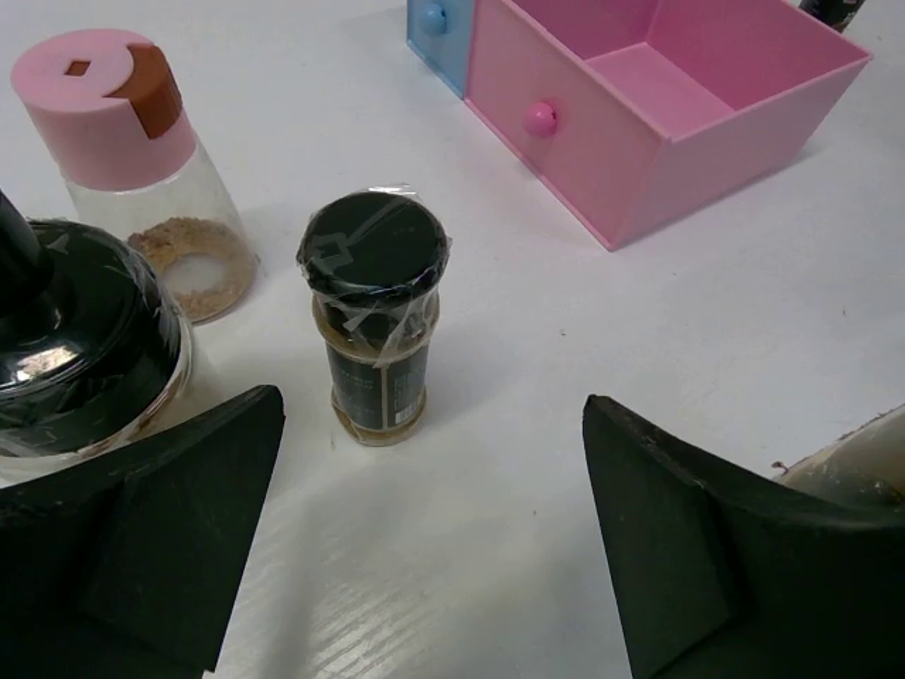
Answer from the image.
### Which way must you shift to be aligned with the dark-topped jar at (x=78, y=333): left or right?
Confirmed: left.

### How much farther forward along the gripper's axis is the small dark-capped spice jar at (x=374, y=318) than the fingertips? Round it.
Approximately 2 centimetres.

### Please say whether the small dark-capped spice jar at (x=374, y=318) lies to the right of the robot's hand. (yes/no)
no

